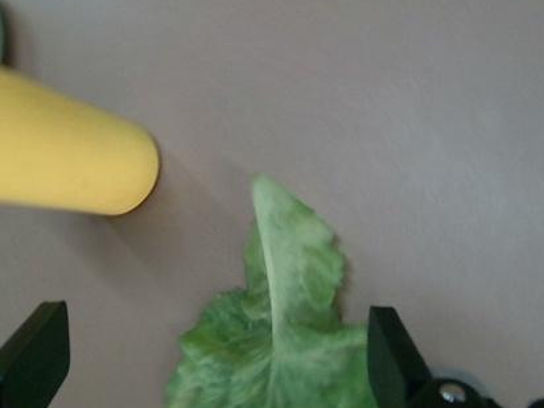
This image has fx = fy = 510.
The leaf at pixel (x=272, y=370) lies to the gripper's right.
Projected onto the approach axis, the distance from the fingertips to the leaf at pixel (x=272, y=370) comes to 97 millimeters.
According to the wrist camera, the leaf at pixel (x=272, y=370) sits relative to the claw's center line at 78 millimeters down.
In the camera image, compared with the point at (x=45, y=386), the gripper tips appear higher.
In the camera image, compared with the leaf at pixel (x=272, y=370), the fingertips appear higher.
